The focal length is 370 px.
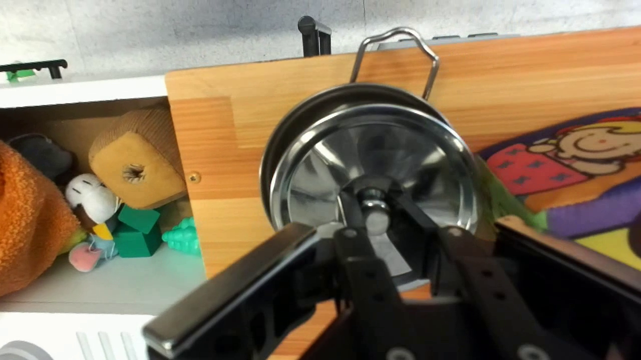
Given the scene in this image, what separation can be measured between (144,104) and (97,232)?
12.1 centimetres

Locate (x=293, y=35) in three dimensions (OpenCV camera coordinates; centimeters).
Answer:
(-5.7, -30.8, 78.2)

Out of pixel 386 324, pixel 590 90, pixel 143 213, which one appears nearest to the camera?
pixel 386 324

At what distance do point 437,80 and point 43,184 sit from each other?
292mm

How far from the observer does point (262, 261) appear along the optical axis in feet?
0.352

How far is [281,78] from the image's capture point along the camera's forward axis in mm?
202

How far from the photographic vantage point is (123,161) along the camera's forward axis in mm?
263

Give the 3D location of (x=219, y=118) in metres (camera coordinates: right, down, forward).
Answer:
(-0.058, -0.036, 0.212)

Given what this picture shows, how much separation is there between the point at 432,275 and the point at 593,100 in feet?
0.464

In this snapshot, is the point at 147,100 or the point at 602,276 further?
the point at 147,100

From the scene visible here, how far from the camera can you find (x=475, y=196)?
0.176m

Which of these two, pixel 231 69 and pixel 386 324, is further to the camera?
pixel 231 69

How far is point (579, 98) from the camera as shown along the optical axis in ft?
0.629

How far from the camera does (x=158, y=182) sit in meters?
0.271

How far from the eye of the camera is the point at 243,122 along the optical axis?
211 millimetres

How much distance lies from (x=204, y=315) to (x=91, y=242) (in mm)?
301

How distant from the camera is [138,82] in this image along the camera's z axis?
0.223m

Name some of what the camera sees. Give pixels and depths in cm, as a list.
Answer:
- lid (371,154): 17.7 cm
- toy block (137,239): 33.4 cm
